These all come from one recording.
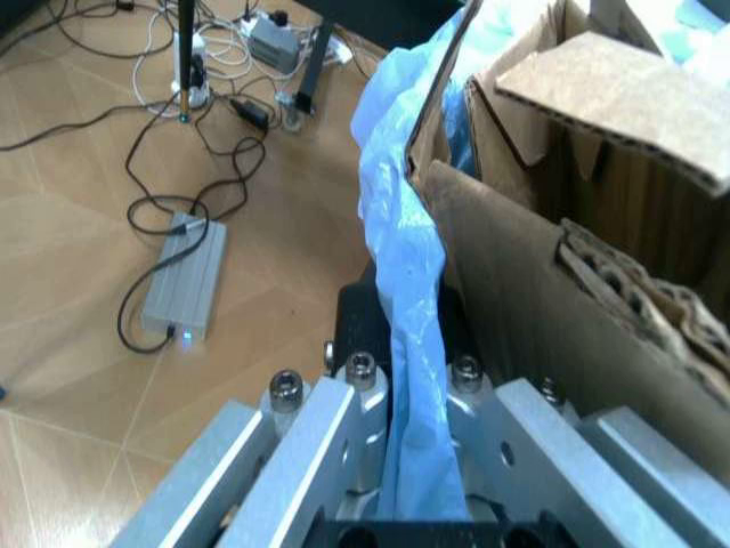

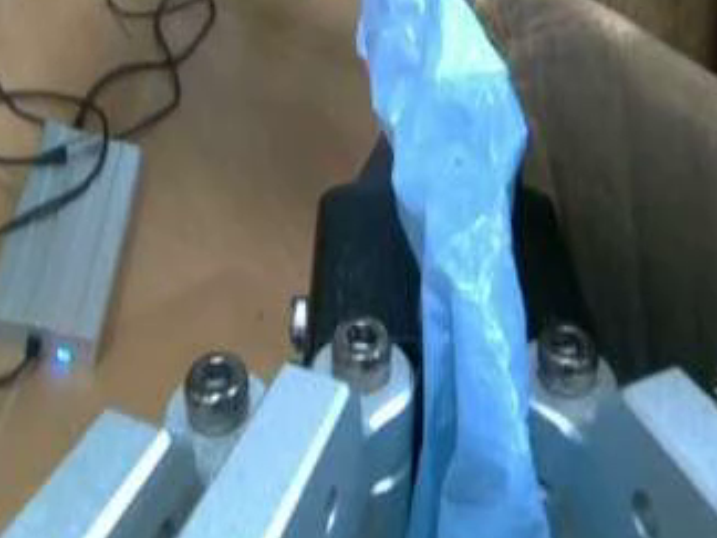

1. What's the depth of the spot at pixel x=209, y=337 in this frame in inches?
37.8
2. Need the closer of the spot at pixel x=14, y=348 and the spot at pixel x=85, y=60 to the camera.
spot at pixel x=14, y=348
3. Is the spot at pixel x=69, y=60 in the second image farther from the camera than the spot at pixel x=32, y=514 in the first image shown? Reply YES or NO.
YES.
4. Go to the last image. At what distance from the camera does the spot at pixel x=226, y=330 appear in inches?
38.4
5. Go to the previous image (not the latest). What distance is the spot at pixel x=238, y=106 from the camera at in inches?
49.7
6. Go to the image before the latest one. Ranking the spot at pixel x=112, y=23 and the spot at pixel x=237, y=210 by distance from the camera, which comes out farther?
spot at pixel x=112, y=23
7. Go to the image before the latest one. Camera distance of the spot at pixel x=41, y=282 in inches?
31.0
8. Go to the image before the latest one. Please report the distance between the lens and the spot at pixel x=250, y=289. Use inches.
37.8
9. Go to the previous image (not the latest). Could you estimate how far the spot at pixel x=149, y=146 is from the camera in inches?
41.9
